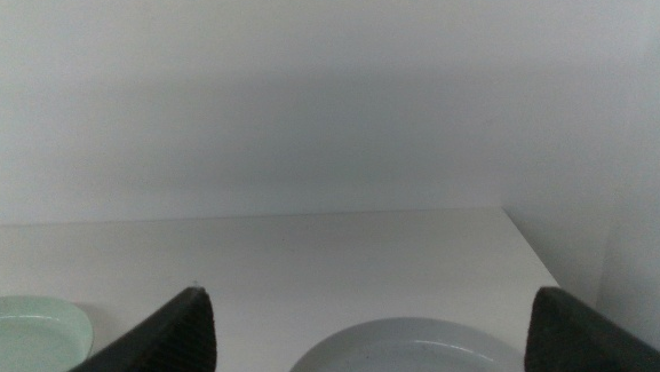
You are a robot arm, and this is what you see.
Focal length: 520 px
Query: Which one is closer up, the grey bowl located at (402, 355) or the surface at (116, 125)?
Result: the grey bowl located at (402, 355)
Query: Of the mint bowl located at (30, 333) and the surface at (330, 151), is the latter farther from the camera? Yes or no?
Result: yes
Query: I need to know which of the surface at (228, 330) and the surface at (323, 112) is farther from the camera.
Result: the surface at (323, 112)
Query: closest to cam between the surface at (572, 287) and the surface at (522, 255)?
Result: the surface at (522, 255)
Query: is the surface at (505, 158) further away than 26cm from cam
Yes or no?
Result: yes
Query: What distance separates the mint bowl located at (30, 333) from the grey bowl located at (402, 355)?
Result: ~31.1cm
